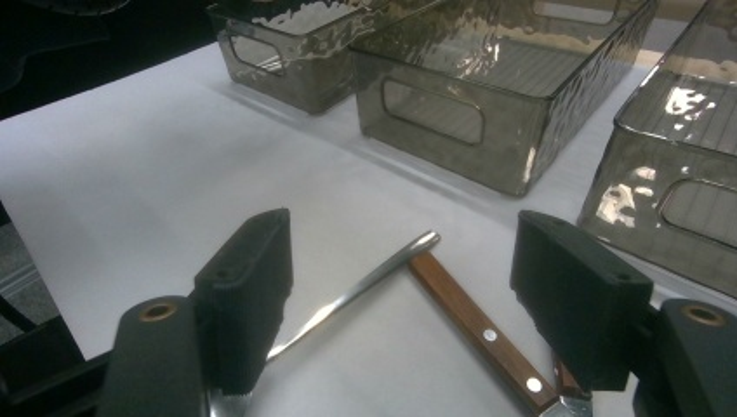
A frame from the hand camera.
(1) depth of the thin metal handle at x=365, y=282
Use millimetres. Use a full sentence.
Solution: From where the picture was taken, the thin metal handle at x=365, y=282 is about 217 mm away.
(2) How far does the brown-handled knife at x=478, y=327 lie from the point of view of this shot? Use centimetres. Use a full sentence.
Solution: From where the picture was taken, the brown-handled knife at x=478, y=327 is about 18.4 cm away.
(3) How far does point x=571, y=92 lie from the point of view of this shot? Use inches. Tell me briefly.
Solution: In camera coordinates, point x=571, y=92 has a depth of 9.2 in.
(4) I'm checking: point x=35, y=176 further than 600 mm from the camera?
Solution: No.
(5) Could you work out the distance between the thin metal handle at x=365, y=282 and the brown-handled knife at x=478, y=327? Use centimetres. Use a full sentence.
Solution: The distance separating the thin metal handle at x=365, y=282 and the brown-handled knife at x=478, y=327 is roughly 6.6 cm.
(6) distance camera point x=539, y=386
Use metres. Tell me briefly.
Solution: Measured from the camera, point x=539, y=386 is 0.161 m away.
